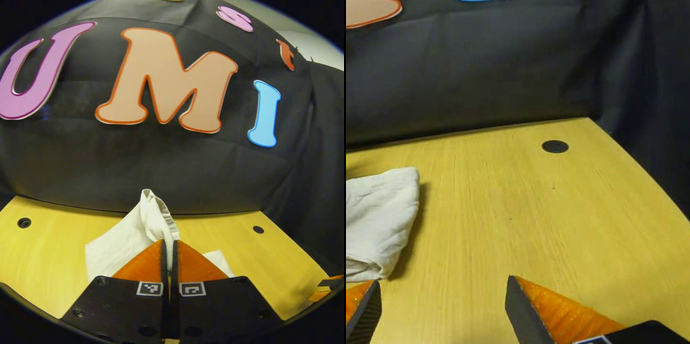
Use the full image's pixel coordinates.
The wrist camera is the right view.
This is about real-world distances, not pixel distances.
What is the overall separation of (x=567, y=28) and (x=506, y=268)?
57.2 cm

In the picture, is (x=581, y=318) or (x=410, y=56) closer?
(x=581, y=318)

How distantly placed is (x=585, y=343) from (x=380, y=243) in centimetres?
28.3

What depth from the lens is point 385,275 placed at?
26.0 centimetres

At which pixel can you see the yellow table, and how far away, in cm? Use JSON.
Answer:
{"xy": [538, 225], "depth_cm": 35.2}

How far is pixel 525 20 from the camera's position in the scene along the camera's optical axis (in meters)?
0.505

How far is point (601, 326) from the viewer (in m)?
0.094

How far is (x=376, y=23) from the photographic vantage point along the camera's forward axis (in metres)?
0.424

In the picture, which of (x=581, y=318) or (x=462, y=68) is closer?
(x=581, y=318)

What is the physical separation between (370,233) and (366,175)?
0.233 metres

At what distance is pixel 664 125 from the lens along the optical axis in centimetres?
69.3

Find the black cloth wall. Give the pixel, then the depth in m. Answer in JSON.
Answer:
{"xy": [569, 51], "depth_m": 0.568}

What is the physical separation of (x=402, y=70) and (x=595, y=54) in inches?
18.29

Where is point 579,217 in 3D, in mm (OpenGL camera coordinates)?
(89, -70, -364)

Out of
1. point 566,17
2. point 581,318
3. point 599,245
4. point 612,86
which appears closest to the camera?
point 581,318

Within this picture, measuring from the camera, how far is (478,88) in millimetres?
564

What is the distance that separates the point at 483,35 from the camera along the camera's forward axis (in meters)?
0.504

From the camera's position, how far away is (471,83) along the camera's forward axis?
0.554 meters

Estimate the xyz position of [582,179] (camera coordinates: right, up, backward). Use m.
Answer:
(0.111, -0.014, -0.444)
